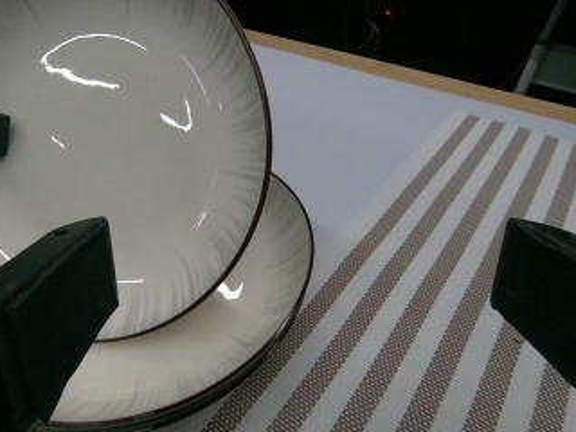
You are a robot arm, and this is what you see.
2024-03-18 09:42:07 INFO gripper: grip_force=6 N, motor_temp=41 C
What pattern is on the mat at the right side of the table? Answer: Brown and white stripes
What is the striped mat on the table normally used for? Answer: It is normally used to protect a table and to set dishes on during a meal.
Looking at this photo, what's the depth of the raised plate located at 83,153? Measure in inches. Round it. Return JSON. Answer: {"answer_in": 7}
Tell me the distance from the viewpoint to the surface at 15,198. Measure in inches. Round it. Return JSON. Answer: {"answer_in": 7}
Okay, the surface at 225,375 versus the surface at 404,371: which one's closer to the camera? Return JSON. Answer: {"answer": "surface at 225,375"}
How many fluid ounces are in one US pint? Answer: There are 16 US fluid ounces in one US pint.
is the camera less than 7 in away from the surface at 558,153
Return JSON. Answer: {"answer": false}
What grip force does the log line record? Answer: 6 N
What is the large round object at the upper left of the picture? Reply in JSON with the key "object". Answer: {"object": "plate"}
